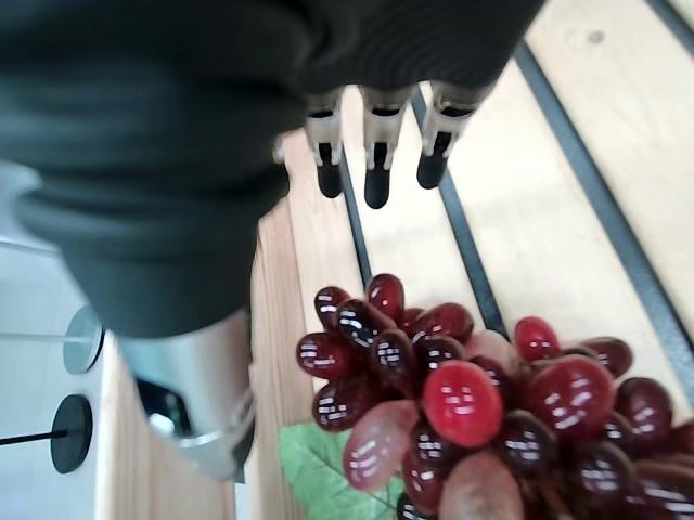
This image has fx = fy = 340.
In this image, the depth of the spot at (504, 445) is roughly 10.1 centimetres.
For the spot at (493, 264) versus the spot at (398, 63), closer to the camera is the spot at (398, 63).
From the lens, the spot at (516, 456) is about 9.9 centimetres away.
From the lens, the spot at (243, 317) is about 7.6 centimetres away.
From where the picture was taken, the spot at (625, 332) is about 16.1 centimetres away.
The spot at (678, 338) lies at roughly 15.0 centimetres from the camera.
